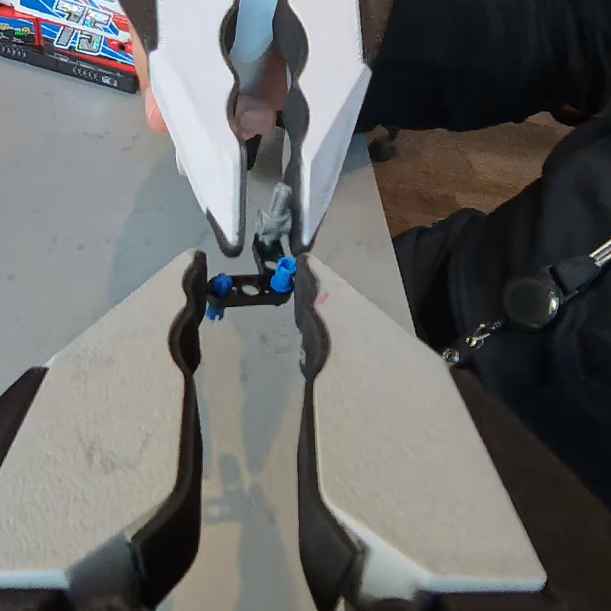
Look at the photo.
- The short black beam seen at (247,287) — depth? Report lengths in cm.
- In camera coordinates, the short black beam seen at (247,287) has a depth of 14.4 centimeters.
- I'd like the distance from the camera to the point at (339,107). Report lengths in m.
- From where the picture was taken, the point at (339,107) is about 0.167 meters away.
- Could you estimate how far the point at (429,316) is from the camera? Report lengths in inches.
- Along the camera's viewing axis, the point at (429,316) is 13.7 inches out.
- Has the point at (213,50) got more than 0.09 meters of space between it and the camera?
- Yep.
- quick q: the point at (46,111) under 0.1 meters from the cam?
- Nope.
